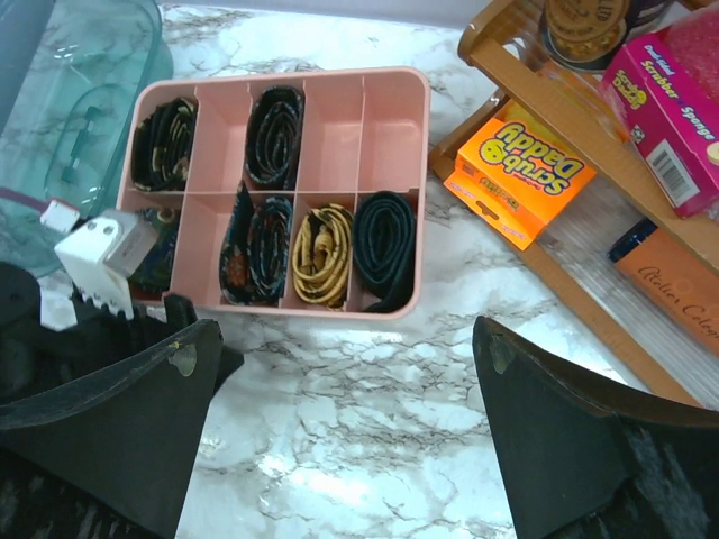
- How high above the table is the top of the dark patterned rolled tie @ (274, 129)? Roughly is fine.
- about 72 mm
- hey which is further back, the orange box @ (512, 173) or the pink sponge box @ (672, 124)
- the orange box
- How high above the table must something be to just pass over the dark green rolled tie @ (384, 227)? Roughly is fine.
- about 83 mm
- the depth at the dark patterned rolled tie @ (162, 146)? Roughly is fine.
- about 463 mm
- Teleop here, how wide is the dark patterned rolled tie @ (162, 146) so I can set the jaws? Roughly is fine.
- about 58 mm
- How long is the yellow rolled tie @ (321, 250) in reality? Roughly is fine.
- about 91 mm
